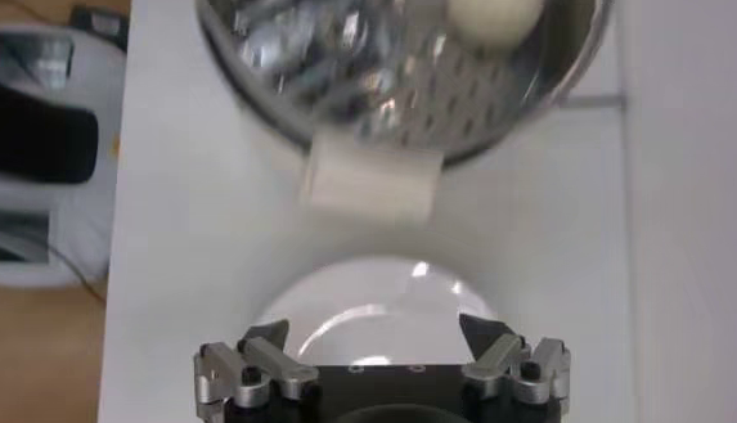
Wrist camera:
Which has more distance from the camera: the spot at pixel x=77, y=171 or the spot at pixel x=543, y=5?
Answer: the spot at pixel x=77, y=171
Which is closest to the camera between the spot at pixel x=673, y=283 and the spot at pixel x=507, y=50?
Answer: the spot at pixel x=507, y=50
Would the spot at pixel x=197, y=81 be more than 30 cm from the camera in this shot?
Answer: yes
What's the camera depth reading for the spot at pixel x=606, y=190? (in centimetres)
Answer: 52 cm
Looking at this photo, what's the depth of the spot at pixel x=490, y=305? (in centimetres)
Answer: 48 cm
Estimate the distance that separates the spot at pixel x=507, y=50 and the spot at pixel x=673, y=283. (in centimetres)
Answer: 33 cm
